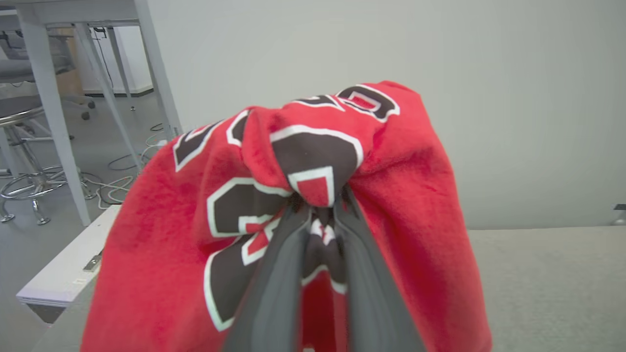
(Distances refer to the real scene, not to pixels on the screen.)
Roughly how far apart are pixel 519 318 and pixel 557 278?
11.5 cm

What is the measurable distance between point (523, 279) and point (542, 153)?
35.6 centimetres

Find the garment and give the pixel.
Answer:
(400, 195)

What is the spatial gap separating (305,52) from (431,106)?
0.903 feet

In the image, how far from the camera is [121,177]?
1.212 metres

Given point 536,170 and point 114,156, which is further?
point 114,156

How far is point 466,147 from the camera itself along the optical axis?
20.74 inches

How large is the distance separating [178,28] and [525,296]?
704mm

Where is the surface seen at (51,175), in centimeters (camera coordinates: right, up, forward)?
(-118.0, -3.6, 102.6)

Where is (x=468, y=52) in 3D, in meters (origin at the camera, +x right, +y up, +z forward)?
(0.288, 0.212, 0.428)

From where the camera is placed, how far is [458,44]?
0.424m

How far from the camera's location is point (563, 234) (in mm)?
409

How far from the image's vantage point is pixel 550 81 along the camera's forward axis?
0.440 meters

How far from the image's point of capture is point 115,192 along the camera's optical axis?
1095 millimetres

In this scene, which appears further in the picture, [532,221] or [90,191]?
[90,191]

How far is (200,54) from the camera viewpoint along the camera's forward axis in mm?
468

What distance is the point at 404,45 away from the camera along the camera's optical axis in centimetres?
43.2

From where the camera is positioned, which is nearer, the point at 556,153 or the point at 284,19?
the point at 284,19
